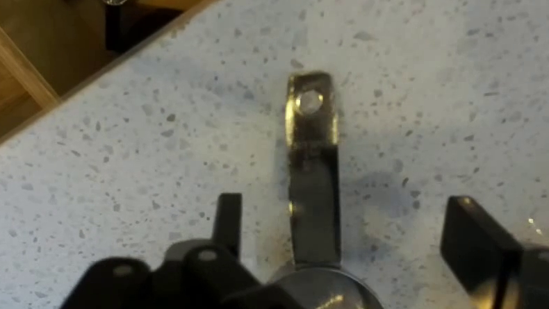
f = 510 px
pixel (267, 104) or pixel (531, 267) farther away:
pixel (267, 104)
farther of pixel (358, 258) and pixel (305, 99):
pixel (358, 258)
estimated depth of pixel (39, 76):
25.1cm
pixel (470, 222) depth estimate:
14.9cm
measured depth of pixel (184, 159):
19.7cm
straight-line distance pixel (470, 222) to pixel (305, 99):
6.8cm
